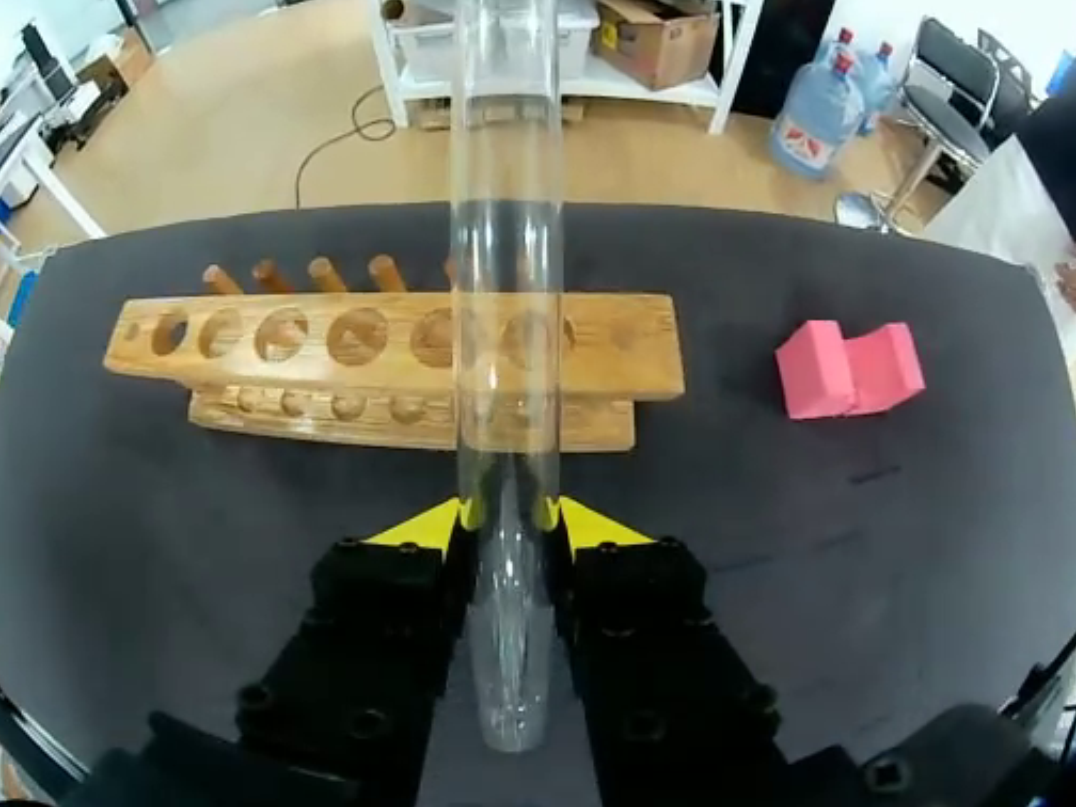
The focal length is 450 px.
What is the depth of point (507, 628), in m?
0.089
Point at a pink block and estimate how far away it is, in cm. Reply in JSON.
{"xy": [814, 364], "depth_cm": 19.0}
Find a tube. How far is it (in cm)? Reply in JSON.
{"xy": [504, 88], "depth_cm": 8.1}
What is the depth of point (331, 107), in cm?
156.5
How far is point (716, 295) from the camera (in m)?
0.247
